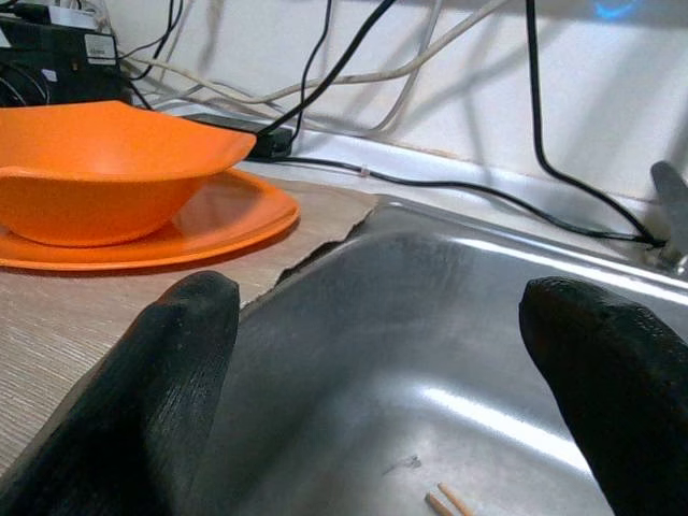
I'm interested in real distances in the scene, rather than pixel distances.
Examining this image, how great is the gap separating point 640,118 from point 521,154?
3.92 inches

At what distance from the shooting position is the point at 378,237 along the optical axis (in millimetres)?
343

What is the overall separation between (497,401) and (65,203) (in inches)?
14.58

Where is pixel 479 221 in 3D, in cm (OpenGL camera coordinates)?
(12.3, 2.8, -38.7)

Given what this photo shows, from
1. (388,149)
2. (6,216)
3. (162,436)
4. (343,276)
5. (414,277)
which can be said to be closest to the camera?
(162,436)

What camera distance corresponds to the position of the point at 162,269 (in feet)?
0.75

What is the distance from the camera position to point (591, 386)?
0.08 meters

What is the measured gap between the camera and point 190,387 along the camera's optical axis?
0.237 feet

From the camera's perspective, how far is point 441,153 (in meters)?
0.46

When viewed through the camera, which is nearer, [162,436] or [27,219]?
[162,436]

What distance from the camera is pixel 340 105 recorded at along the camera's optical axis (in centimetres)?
49.3

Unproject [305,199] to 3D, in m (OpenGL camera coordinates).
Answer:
(-0.031, 0.044, -0.352)

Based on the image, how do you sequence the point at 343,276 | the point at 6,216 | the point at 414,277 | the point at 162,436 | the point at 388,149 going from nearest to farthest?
the point at 162,436 < the point at 6,216 < the point at 343,276 < the point at 414,277 < the point at 388,149

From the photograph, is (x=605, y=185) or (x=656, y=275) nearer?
(x=656, y=275)

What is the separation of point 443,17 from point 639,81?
18.1 centimetres

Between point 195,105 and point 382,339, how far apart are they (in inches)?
16.08

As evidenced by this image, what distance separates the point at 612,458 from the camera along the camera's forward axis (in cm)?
7.2

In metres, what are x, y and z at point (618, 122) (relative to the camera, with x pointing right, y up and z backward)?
(0.246, 0.117, -0.382)

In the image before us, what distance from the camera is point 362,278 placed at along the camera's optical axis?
1.096 feet

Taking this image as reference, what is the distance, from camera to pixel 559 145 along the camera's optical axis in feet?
1.34

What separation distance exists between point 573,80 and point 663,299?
8.03 inches

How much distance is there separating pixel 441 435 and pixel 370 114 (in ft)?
1.11

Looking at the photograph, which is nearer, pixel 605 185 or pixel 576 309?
pixel 576 309
